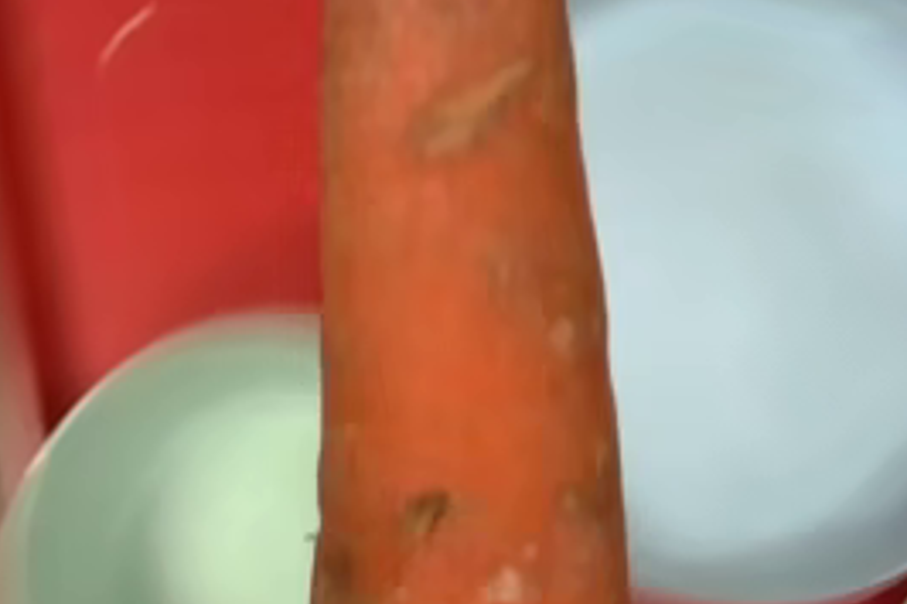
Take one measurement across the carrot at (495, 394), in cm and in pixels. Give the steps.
Physical size ≈ 2.0 cm
Edges: (325, 394), (608, 394)
Size in the image = 608 − 325 = 283 px
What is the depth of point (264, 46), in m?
0.307
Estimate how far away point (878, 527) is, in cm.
30.0
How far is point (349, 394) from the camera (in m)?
0.078
